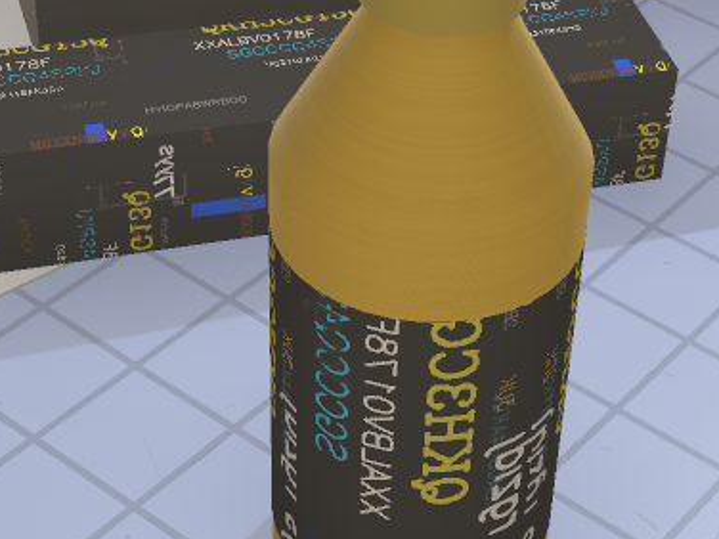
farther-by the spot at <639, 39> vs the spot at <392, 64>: 18.5 cm.
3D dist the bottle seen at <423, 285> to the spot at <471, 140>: 2.8 cm.
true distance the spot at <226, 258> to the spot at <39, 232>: 4.8 cm.
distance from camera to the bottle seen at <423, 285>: 33.4 cm.
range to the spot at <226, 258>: 49.7 cm.
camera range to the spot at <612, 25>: 51.5 cm.
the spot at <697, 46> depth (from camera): 57.9 cm.
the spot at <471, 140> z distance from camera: 32.6 cm.
